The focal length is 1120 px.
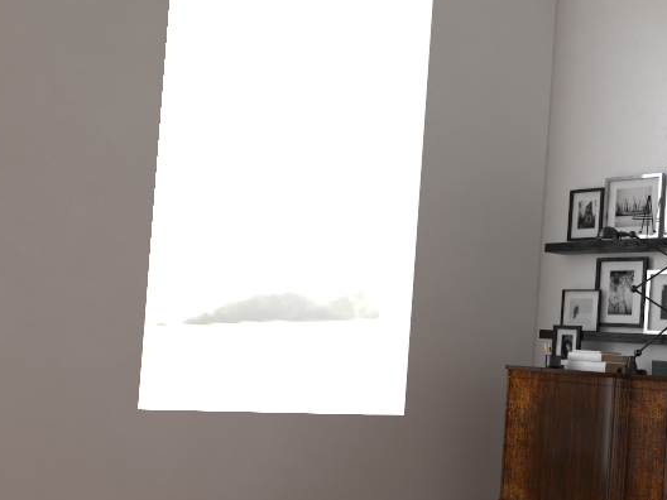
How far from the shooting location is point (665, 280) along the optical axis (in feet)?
20.1

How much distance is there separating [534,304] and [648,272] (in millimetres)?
914

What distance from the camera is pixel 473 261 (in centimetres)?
665

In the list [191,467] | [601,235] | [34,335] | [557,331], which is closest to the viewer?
[34,335]

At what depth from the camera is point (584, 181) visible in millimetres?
6752

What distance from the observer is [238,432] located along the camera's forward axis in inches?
224

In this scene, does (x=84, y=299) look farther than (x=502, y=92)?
No

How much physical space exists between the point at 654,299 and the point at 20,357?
3377 mm

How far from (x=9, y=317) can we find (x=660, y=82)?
377 centimetres

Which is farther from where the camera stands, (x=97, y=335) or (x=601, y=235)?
(x=601, y=235)

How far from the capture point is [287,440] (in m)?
5.86

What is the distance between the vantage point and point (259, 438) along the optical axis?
576 centimetres

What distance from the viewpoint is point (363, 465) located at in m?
6.14

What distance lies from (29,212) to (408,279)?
223 cm

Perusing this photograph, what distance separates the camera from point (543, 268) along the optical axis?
22.8 feet

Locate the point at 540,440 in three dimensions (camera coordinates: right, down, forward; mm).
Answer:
(1100, 1013, 5868)

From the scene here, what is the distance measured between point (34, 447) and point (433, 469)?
2.37 metres

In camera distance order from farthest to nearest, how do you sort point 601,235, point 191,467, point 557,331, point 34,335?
point 557,331
point 601,235
point 191,467
point 34,335

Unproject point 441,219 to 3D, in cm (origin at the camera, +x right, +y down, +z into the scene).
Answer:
(63, -18, 651)

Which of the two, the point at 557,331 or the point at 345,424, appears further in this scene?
the point at 557,331

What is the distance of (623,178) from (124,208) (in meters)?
2.89

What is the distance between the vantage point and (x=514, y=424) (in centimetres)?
611

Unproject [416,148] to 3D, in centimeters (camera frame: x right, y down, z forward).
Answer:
(48, -59, 649)
